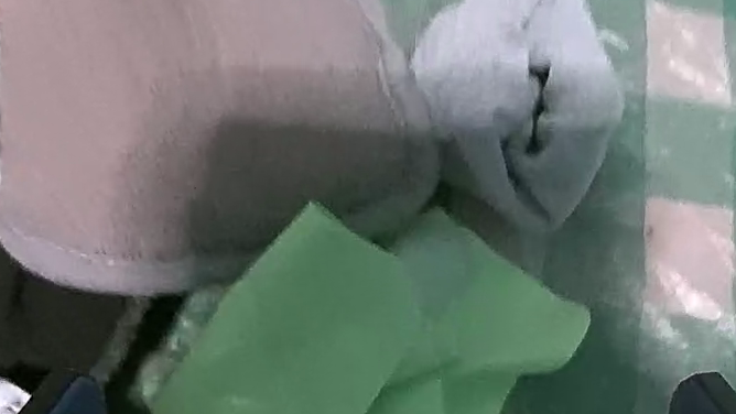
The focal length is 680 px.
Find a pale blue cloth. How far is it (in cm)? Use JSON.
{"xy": [516, 75], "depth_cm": 15.8}
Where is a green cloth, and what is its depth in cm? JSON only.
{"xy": [350, 369], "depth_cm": 14.4}
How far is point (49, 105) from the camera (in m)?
0.137
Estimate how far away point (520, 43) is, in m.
0.157
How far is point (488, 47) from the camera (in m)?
0.157
